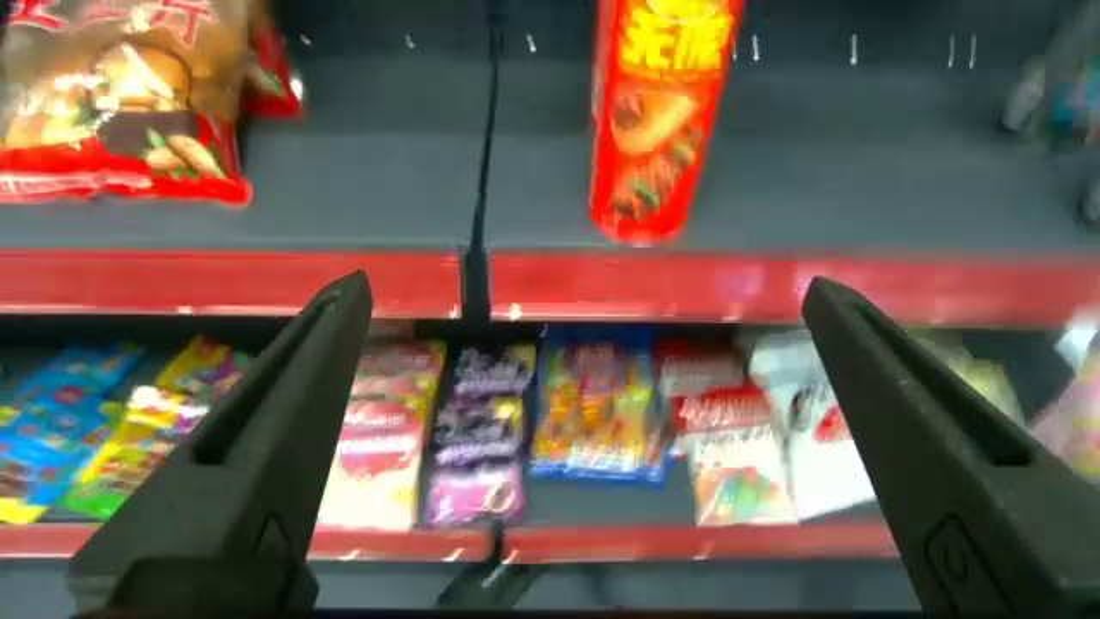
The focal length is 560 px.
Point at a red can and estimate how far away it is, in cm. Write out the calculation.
Position in the image: (659, 112)
Edges: (593, 114), (713, 124)
Apparent size = sqrt((713 - 593)**2 + (124 - 114)**2) = 120 px
True size ~ 6.6 cm
Depth = focal length * true size / apparent size = 560 * 6.6 / 120 = 30.8 cm
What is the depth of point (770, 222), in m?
0.367
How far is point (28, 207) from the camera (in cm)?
37.0
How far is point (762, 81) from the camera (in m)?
0.531
